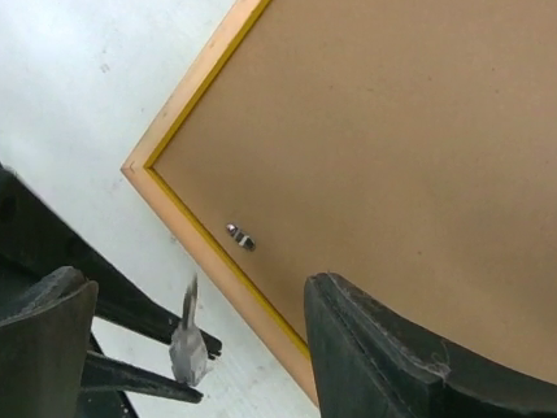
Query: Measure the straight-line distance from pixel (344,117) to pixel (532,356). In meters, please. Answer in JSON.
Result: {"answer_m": 0.153}
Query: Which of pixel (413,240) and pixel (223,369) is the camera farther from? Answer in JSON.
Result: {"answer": "pixel (223,369)"}
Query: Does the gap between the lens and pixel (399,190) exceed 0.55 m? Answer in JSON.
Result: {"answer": false}
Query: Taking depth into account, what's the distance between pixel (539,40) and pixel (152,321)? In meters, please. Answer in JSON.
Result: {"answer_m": 0.223}
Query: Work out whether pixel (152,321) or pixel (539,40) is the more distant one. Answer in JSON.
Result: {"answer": "pixel (539,40)"}
